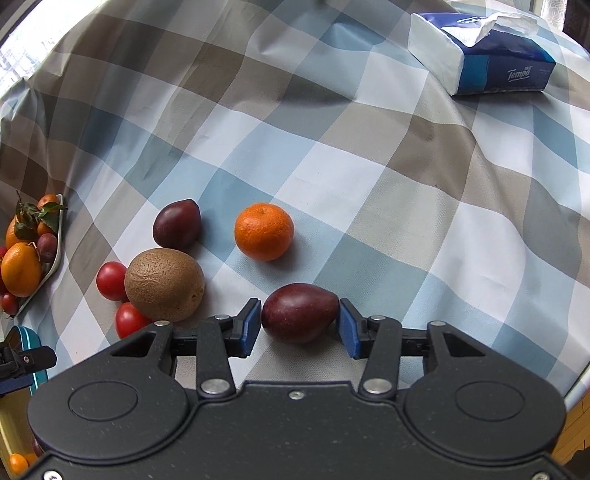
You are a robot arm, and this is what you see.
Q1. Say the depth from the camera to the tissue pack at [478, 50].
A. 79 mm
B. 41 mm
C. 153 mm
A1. C.

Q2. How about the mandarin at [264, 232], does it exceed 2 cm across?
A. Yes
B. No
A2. A.

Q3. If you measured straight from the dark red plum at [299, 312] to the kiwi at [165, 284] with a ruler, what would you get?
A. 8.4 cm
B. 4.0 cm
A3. A.

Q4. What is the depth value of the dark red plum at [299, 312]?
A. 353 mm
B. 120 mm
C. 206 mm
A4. B.

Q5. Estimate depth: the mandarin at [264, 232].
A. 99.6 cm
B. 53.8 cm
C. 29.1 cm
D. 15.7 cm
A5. D.

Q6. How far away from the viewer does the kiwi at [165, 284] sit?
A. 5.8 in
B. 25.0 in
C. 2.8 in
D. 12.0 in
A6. A.

